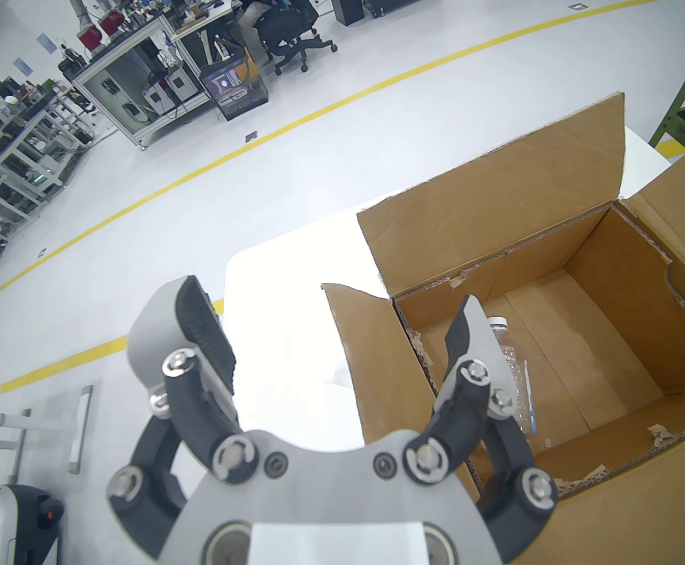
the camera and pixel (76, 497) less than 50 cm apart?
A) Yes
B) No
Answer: B
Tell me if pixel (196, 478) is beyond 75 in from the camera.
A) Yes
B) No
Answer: B
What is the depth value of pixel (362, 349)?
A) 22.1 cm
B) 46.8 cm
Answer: A
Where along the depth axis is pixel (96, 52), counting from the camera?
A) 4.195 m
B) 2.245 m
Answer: B
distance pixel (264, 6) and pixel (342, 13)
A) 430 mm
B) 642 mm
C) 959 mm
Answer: C
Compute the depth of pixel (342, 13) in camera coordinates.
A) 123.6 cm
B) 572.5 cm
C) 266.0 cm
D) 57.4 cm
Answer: C
